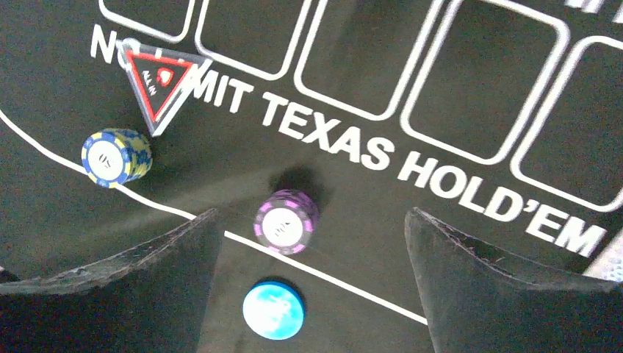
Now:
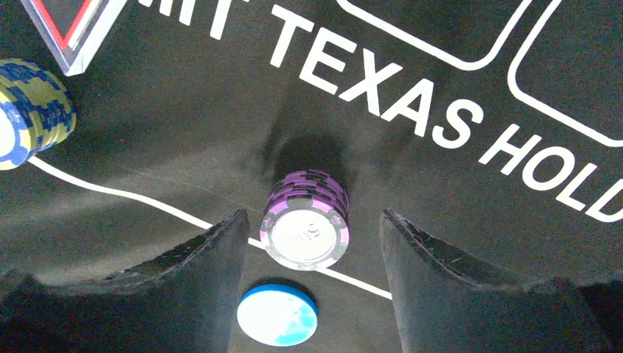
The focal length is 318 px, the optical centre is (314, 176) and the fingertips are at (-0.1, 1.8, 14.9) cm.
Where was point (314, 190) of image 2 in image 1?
[288, 197]
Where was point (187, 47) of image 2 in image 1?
[218, 118]
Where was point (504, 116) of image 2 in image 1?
[406, 147]
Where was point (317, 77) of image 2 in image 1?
[290, 130]
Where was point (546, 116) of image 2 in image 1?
[434, 146]
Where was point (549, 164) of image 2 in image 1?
[447, 178]
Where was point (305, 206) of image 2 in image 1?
[281, 205]
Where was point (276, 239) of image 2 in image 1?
[265, 231]
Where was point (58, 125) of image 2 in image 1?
[143, 163]
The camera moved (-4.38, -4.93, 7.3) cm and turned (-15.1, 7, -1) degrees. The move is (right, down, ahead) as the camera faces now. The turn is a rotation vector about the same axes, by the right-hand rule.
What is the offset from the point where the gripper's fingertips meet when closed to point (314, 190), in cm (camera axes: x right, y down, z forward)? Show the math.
In image 1: (288, 197)
Lens distortion: small
With the camera's turn undone = (288, 197) rotated by (15.1, -7, 1) degrees = (248, 111)
Shift in y = 111 - 190 = -79 px
Pixels from centre = 111 - 176 = -65 px
Depth = (focal length * move down - pixels from centre * move ahead) / shift = (318 * (-4.93) - (-65) * 7.3) / (-79) = (-1567.74 - (-474.5)) / (-79) = -1093.24 / (-79) = 13.8 cm
Right of the camera = (x - centre x) * depth / focal length = (314 - 314) * 13.8 / 318 = 0.0 cm
Down from the camera = (y - centre y) * depth / focal length = (190 - 176) * 13.8 / 318 = 0.6 cm
Offset = (right, down, depth) - fingertips = (0.0, 0.6, 13.8) - (-0.1, 1.8, 14.9) = (0.1, -1.2, -1.1) cm
Between the fingers? maybe
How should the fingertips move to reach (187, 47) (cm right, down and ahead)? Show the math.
In image 1: (218, 118)
Lens distortion: small
With the camera's turn undone = (218, 118) rotated by (15.1, -7, 1) degrees = (164, 17)
Shift in y = 17 - 47 = -30 px
Pixels from centre = 17 - 176 = -159 px
Depth = (focal length * move down - pixels from centre * move ahead) / shift = (318 * (-4.93) - (-159) * 7.3) / (-30) = (-1567.74 - (-1160.7)) / (-30) = -407.04 / (-30) = 13.6 cm
Right of the camera = (x - centre x) * depth / focal length = (187 - 314) * 13.6 / 318 = -5.4 cm
Down from the camera = (y - centre y) * depth / focal length = (47 - 176) * 13.6 / 318 = -5.5 cm
Offset = (right, down, depth) - fingertips = (-5.4, -5.5, 13.6) - (-0.1, 1.8, 14.9) = (-5.3, -7.3, -1.3) cm
Between the fingers? no
